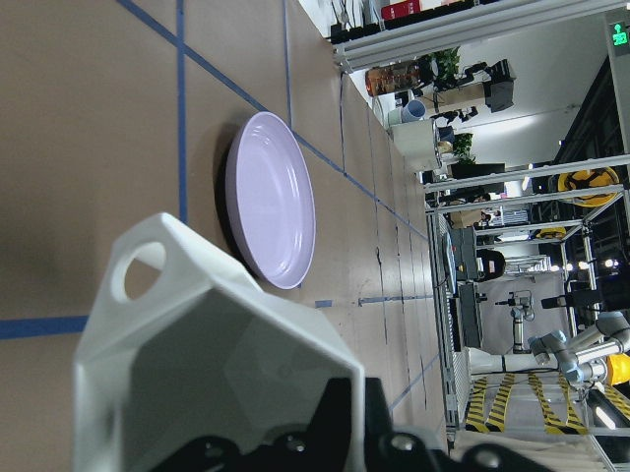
How far is point (257, 295) from where the picture was taken? Roughly is fine. around 17cm
Work out how far point (102, 157) is from the camera's viewpoint. Roughly is fine. around 31cm
Check which of point (406, 385) and point (46, 147) is farther from the camera. point (406, 385)
How far from point (257, 295) is point (180, 277)? Roughly is fine. around 3cm
What's the distance from my viewpoint to point (180, 277)? Roughly is fine. around 16cm
Say the depth of point (13, 45). Roughly is fine. around 26cm
I want to know how far point (274, 224) is from the camera. Roughly is fine. around 54cm
